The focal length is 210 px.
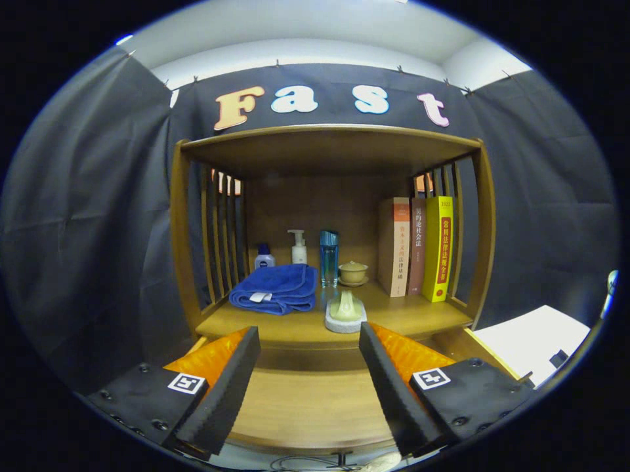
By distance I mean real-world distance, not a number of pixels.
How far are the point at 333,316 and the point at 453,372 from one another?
31.8 cm

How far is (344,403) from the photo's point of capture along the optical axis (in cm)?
25.9

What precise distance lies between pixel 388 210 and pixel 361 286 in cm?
25.8

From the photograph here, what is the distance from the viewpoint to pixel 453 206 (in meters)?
0.413

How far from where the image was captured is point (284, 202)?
0.658 m

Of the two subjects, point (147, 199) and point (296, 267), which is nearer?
point (296, 267)

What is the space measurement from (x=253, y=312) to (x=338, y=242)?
1.049 ft

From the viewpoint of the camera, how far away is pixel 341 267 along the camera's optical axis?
2.029ft

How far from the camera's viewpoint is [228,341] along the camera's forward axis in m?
0.110

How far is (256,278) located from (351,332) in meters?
0.263

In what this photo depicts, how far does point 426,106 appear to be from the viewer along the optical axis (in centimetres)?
87.8

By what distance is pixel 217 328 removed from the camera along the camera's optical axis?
345 mm

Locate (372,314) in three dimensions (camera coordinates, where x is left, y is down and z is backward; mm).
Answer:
(-122, 186, -411)

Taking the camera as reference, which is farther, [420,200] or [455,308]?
[420,200]

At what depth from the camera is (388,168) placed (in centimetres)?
53.3

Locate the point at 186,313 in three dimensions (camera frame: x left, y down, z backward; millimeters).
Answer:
(235, 162, -317)

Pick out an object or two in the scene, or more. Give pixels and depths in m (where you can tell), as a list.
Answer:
- countertop [404,314]: 0.394 m
- towel [275,288]: 0.448 m
- white sheet [533,341]
- drawer [306,406]
